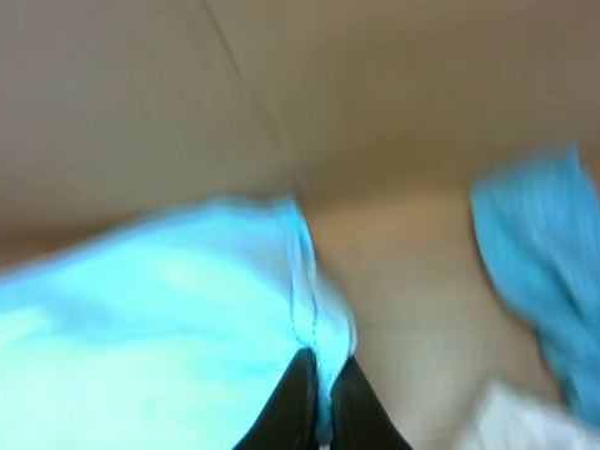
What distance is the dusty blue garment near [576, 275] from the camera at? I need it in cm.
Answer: 38.4
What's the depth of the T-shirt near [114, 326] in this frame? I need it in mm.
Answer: 475
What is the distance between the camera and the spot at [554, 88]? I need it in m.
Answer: 0.371
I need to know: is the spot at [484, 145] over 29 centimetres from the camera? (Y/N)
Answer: Y.
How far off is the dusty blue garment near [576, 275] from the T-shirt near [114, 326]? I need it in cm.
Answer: 49.9
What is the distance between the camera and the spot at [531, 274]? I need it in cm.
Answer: 42.1
